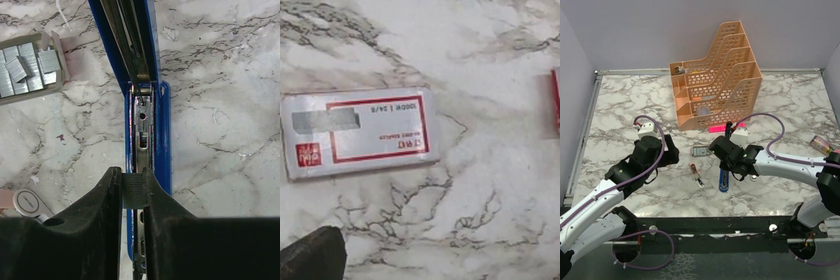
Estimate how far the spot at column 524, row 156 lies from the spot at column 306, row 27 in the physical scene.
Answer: 5 inches
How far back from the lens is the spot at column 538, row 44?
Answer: 12 inches
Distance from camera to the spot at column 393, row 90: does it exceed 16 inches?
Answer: no
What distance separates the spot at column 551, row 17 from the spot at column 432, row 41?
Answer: 3 inches
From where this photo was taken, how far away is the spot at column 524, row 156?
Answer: 11 inches
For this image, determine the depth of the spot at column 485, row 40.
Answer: 11 inches
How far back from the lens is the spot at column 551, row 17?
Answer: 12 inches
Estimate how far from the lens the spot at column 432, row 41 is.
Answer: 11 inches
